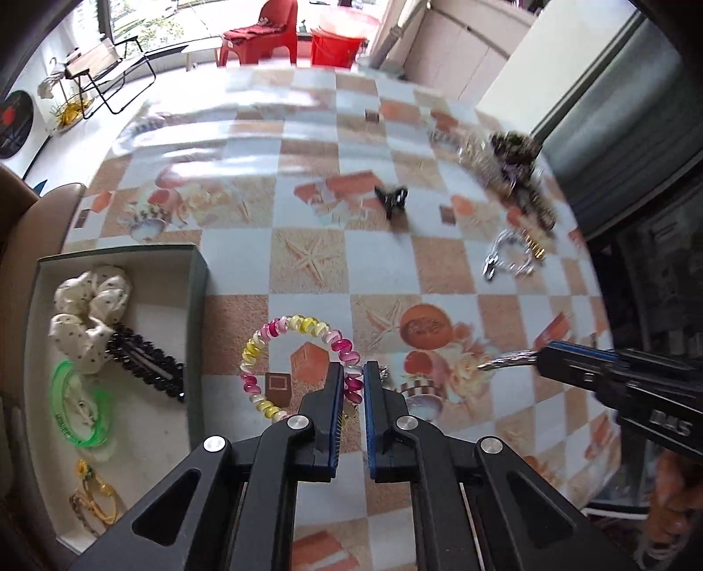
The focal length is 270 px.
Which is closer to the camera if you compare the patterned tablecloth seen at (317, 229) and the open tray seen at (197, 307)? open tray
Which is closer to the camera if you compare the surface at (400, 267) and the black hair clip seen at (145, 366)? black hair clip seen at (145, 366)
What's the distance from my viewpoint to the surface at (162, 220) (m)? 0.206
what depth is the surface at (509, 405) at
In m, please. 0.227
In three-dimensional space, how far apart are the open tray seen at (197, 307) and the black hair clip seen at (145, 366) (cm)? 6.3
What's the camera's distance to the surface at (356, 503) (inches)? 6.7
